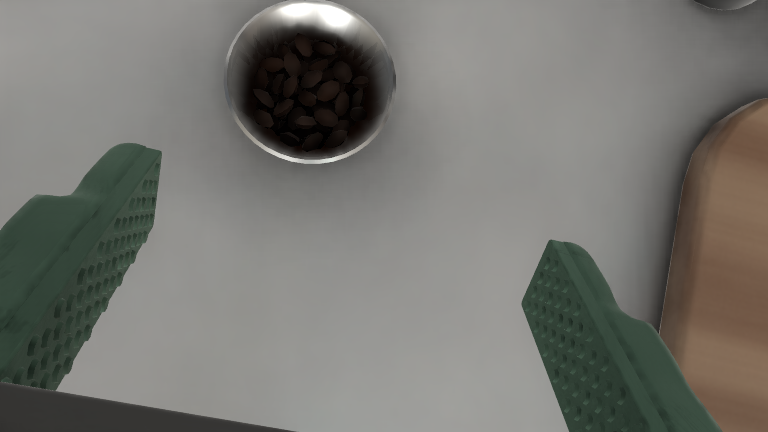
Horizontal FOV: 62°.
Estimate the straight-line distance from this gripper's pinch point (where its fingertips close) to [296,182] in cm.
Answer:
10.7

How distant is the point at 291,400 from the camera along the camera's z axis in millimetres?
244

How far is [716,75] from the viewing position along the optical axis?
0.939 feet

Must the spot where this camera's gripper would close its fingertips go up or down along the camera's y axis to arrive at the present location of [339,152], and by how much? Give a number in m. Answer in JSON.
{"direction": "up", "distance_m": 0.026}

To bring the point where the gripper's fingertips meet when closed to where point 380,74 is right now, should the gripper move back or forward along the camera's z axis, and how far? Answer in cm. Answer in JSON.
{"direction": "forward", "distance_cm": 8.2}

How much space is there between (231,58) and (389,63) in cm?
5.5

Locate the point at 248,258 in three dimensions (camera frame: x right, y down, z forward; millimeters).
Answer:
(-52, 16, 248)

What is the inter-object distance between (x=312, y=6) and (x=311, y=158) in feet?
0.18

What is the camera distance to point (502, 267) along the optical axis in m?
0.26

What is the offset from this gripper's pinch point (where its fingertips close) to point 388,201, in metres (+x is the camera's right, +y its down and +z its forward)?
(0.009, -0.010, 0.106)

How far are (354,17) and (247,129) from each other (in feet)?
0.18

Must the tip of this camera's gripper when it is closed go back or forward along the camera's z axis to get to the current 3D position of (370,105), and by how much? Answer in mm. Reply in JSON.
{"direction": "forward", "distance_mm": 88}

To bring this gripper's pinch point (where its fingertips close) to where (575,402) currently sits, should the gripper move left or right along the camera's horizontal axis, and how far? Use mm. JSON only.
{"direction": "right", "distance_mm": 44}

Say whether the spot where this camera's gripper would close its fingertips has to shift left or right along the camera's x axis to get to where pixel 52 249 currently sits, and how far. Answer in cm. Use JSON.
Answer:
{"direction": "left", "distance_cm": 4.4}

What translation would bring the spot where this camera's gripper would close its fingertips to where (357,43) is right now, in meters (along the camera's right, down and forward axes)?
(-0.003, -0.068, 0.085)

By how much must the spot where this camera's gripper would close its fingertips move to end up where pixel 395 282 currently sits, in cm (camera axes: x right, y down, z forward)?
(1.1, 2.3, 10.2)

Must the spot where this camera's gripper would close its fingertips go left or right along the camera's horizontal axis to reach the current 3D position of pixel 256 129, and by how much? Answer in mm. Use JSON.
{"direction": "left", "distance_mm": 38}

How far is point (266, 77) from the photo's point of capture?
0.769 ft

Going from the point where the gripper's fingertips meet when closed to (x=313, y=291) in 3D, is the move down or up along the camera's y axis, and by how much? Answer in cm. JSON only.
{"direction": "down", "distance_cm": 2.6}

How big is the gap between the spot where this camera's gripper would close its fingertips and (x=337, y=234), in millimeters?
102
